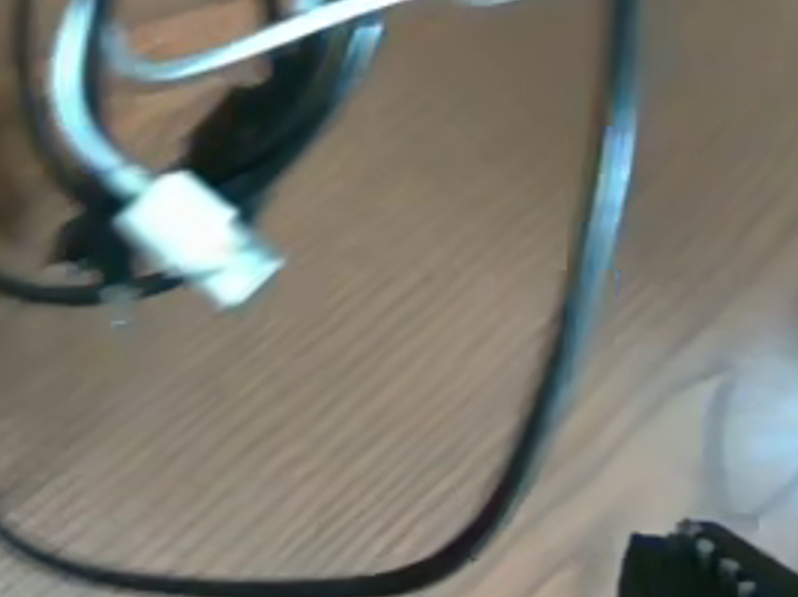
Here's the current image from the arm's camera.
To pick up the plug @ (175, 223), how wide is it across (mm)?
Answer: 15 mm.
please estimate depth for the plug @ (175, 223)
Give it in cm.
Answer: 16.4 cm.
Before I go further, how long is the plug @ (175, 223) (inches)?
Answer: 1.0 in.
